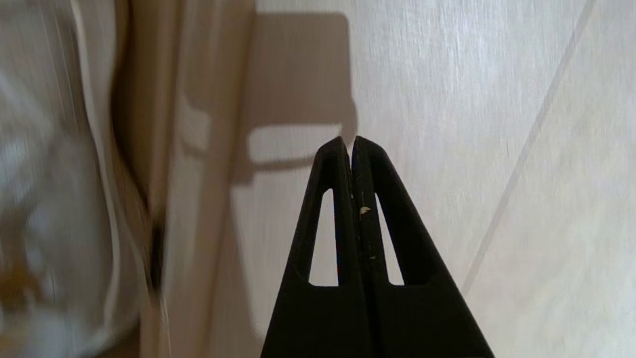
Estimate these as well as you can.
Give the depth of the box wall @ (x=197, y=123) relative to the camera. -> 18 centimetres from the camera.
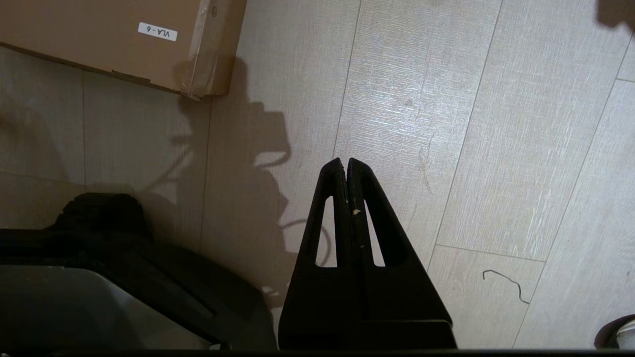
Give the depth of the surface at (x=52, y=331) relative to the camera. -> 31 centimetres from the camera.
